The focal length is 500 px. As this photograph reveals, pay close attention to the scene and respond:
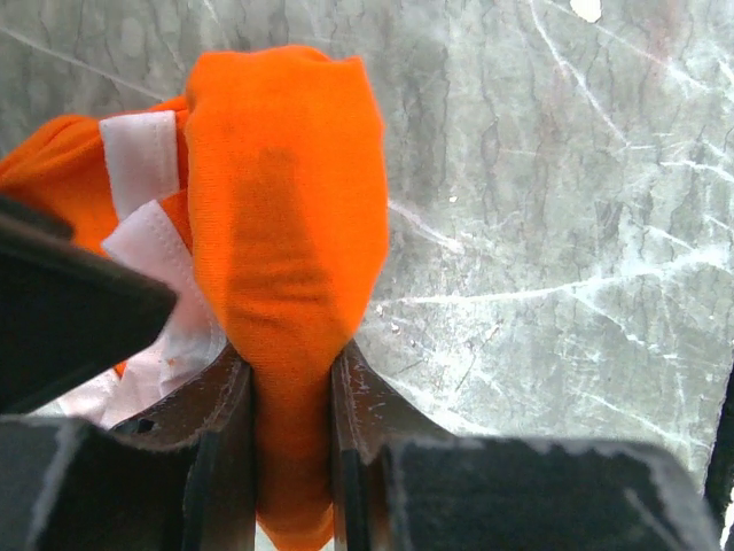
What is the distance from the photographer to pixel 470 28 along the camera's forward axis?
0.490 feet

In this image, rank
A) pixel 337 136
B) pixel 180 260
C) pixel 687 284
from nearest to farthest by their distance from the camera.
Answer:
pixel 337 136 < pixel 180 260 < pixel 687 284

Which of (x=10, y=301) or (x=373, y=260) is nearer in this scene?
(x=10, y=301)

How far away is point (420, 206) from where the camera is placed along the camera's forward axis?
0.515 feet

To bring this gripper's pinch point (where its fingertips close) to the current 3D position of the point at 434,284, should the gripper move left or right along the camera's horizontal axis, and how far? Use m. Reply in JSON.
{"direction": "right", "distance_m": 0.041}

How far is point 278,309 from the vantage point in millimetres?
106

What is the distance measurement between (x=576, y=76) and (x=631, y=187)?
4.0 centimetres

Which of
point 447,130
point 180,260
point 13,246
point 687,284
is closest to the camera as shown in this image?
point 13,246

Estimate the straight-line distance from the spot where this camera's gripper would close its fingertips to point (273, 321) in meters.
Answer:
0.043

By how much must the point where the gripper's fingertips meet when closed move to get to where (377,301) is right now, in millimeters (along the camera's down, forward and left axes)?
(-10, 13, -23)

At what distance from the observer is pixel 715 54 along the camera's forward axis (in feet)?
0.534

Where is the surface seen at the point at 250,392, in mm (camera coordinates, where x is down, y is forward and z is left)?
(22, 90, 22)

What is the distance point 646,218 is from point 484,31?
0.080 m

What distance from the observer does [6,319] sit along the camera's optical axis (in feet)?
0.250

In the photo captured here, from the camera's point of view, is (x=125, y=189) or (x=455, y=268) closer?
(x=125, y=189)

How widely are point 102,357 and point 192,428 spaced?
0.035 metres

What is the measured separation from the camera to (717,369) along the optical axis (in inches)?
7.29

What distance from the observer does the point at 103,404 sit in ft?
0.482

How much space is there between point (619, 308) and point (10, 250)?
6.87 inches

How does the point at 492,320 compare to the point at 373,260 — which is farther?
the point at 492,320

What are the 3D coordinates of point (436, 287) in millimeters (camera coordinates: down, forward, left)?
(4, 163, -22)

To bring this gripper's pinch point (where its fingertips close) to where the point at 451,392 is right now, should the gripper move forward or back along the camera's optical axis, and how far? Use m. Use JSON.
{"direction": "forward", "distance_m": 0.023}

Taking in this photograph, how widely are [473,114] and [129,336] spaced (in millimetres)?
117

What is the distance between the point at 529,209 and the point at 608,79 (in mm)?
45

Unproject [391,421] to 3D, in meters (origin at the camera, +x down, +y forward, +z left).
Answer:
(0.023, 0.080, -0.004)

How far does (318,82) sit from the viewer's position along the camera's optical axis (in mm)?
101

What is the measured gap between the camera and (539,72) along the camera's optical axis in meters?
0.155
